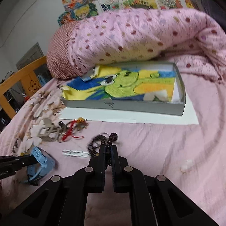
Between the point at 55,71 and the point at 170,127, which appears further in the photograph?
the point at 55,71

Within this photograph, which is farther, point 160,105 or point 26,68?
point 26,68

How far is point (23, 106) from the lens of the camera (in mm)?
422

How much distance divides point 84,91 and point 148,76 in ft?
0.769

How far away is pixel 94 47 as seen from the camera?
0.352 metres

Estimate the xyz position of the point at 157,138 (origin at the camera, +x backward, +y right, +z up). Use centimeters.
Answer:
(-17.1, 7.8, -4.3)

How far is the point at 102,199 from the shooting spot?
0.115 m

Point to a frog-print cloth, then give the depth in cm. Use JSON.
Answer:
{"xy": [126, 83], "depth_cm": 34.1}

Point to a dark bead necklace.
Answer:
[104,141]

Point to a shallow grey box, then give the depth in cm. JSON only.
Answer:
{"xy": [126, 105], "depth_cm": 23.1}

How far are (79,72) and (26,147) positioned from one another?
40.2 centimetres

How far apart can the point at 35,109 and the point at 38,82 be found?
314 mm

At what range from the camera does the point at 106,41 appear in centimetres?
32.3

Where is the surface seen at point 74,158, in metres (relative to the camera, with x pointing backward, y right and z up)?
(-0.182, -0.073, -0.087)

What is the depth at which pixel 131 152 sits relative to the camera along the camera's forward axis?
0.166 metres

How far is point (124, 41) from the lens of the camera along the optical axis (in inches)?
11.84

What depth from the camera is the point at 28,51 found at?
1.101m

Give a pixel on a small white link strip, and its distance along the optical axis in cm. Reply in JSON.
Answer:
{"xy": [75, 153], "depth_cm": 19.0}

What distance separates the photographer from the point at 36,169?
0.532 feet

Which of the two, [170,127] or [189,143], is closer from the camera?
[189,143]

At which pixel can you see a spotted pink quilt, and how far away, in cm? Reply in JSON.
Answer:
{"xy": [143, 35], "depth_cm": 25.9}
